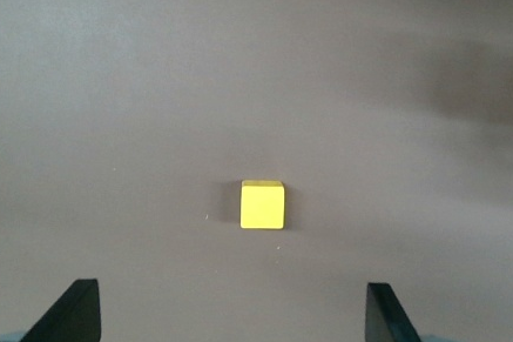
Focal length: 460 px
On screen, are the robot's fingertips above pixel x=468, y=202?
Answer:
no
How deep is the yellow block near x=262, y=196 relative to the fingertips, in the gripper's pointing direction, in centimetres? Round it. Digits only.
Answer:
36
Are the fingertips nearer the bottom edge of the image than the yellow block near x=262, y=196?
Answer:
yes
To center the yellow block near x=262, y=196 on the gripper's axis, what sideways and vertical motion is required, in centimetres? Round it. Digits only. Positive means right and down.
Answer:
[1, 6]
